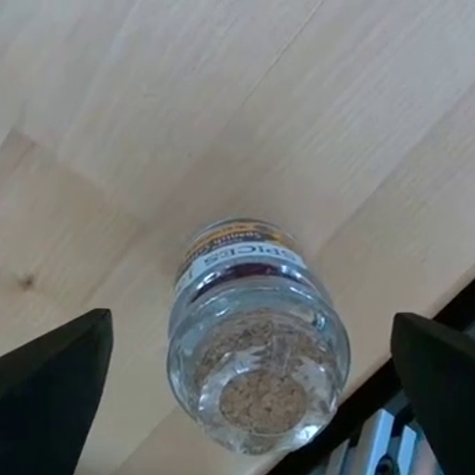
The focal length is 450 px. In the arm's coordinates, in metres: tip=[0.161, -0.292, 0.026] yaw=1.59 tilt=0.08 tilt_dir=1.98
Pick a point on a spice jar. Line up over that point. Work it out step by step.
Spice jar: at (258, 342)
Where the gripper would land: (250, 329)
Offset right in the image ~ -0.003 m
Offset up in the image ~ 0.010 m (measured parallel to the ground, though from here the point appears below the landing spot)
Image right, in the arm's axes = (cos(yaw), sin(yaw)) = (cos(1.59), sin(1.59)) = (-0.019, 1.000)
Image up, in the arm's axes = (-sin(yaw), cos(yaw)) = (-1.000, -0.019)
Move = offset right * image right + offset up * image up = -0.003 * (-0.019, 1.000) + 0.010 * (-1.000, -0.019) = (-0.010, -0.003) m
Goal = tip + move = (0.161, -0.292) + (-0.010, -0.003) = (0.151, -0.295) m
Length of the move = sqrt((-0.010)**2 + (-0.003)**2) = 0.010 m
Lined up already (within 0.02 m)? 0.010 < 0.02, so yes
